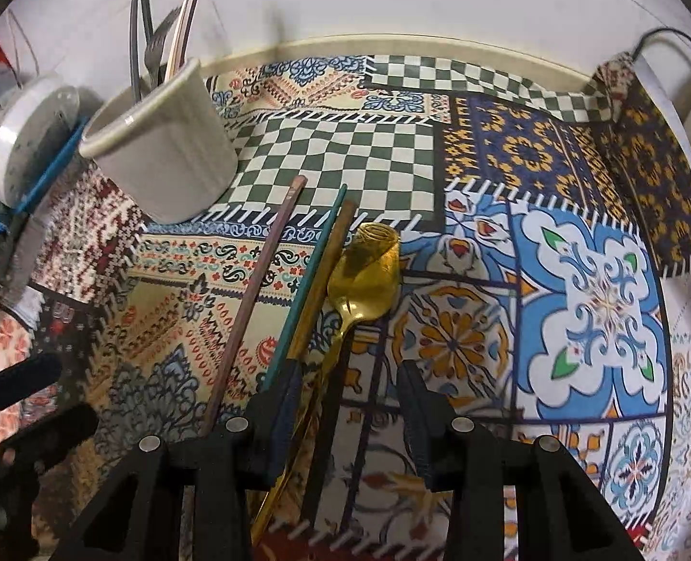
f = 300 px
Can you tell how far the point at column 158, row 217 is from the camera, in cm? 17.5 centimetres
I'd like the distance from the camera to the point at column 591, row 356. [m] 0.111 metres
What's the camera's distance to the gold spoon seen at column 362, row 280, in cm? 13.4 centimetres
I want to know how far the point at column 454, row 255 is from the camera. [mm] 144 millimetres
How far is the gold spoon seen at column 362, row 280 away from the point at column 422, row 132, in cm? 12.9 centimetres
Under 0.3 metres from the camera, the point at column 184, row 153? yes
